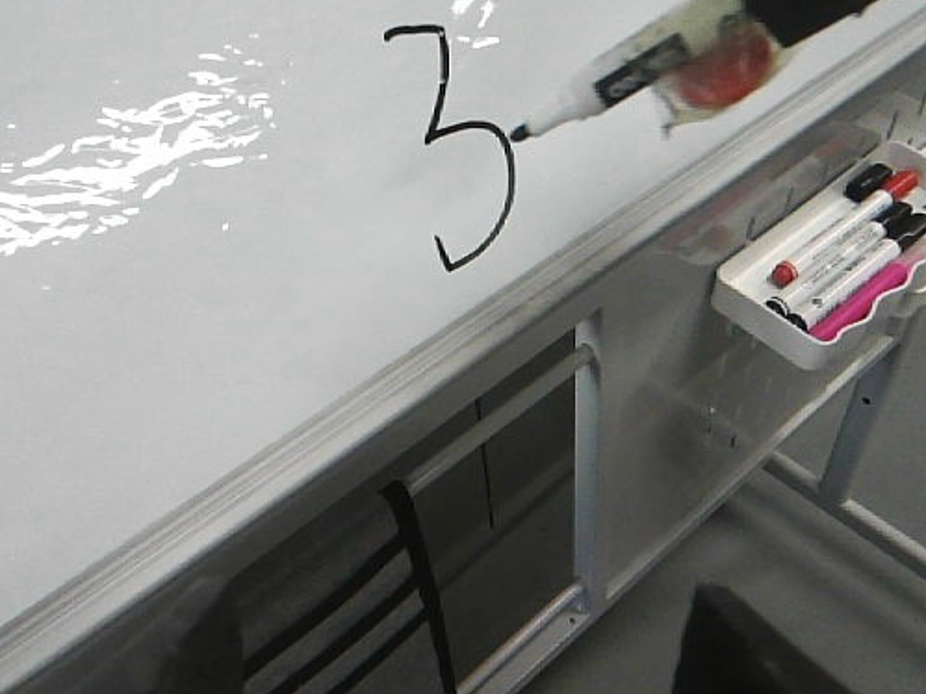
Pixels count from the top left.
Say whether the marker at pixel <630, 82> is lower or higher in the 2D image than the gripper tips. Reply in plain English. In the 2D image, the marker at pixel <630, 82> appears higher than the gripper tips.
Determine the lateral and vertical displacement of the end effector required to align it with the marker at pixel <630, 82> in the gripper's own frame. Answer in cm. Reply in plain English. Translate 4.9 cm to the right and 6.1 cm up.
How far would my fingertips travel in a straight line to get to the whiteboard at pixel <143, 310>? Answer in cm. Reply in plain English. The whiteboard at pixel <143, 310> is 22.0 cm away.
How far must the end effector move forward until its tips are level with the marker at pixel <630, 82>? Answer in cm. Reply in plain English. Close to 16.8 cm.
